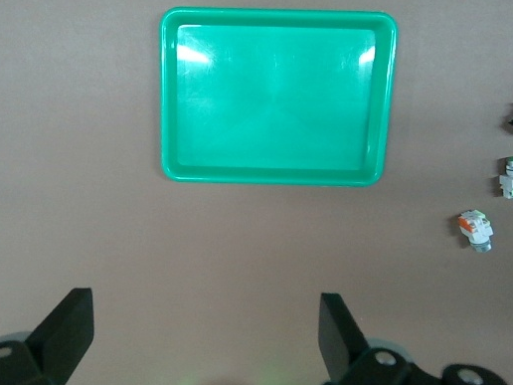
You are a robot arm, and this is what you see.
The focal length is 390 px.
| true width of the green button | 4 cm |
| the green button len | 7 cm |
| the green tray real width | 34 cm |
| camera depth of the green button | 60 cm |
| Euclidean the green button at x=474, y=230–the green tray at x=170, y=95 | 52 cm |
